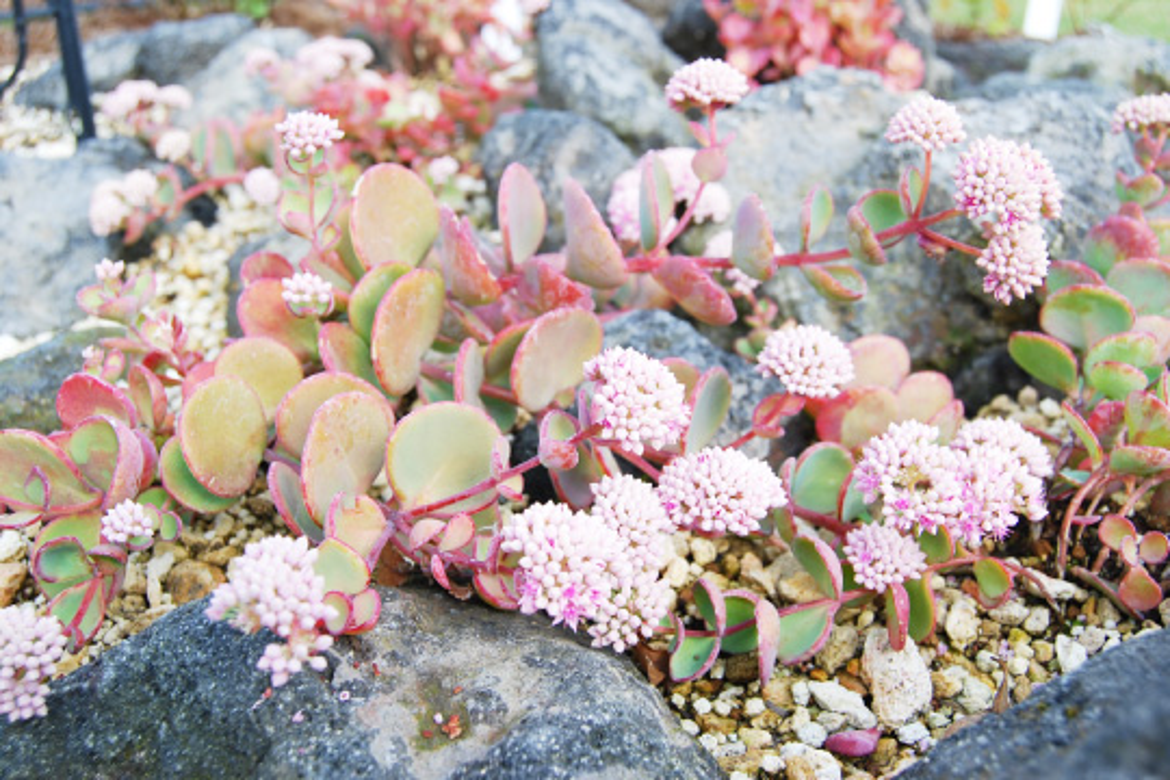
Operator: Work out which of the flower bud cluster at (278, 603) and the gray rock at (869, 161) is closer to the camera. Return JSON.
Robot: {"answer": "flower bud cluster"}
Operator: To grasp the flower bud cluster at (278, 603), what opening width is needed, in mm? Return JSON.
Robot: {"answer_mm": 36}
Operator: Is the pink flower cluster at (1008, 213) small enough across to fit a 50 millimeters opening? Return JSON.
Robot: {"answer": true}
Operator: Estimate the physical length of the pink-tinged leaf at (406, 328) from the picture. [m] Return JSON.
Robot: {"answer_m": 0.044}
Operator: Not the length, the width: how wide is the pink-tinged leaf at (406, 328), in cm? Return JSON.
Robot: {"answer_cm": 2.1}
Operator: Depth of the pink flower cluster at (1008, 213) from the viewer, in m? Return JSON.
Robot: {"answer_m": 0.491}
